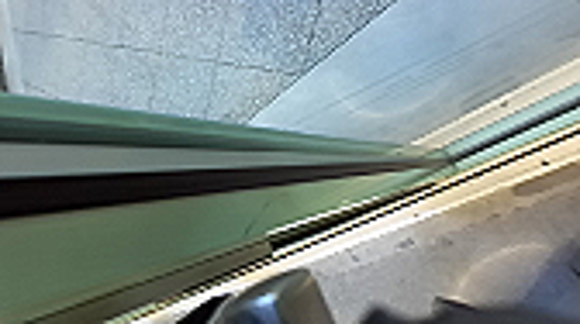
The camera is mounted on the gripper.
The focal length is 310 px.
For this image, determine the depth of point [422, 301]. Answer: about 100.6 centimetres
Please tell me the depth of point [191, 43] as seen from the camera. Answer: about 123.7 centimetres
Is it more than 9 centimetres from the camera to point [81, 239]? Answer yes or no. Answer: yes
